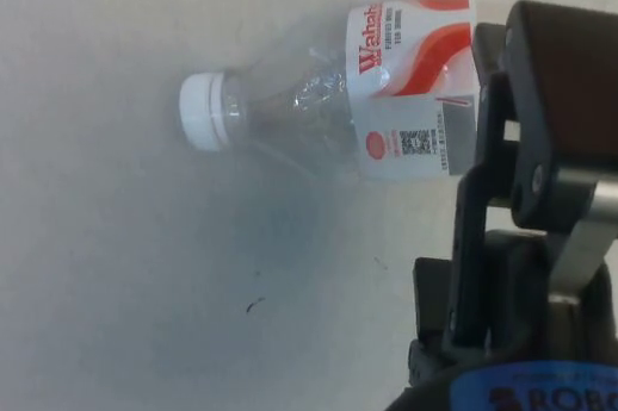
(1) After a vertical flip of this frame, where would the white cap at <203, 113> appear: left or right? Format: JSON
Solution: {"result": "left"}
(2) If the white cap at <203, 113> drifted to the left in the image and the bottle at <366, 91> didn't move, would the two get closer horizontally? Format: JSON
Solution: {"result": "no"}
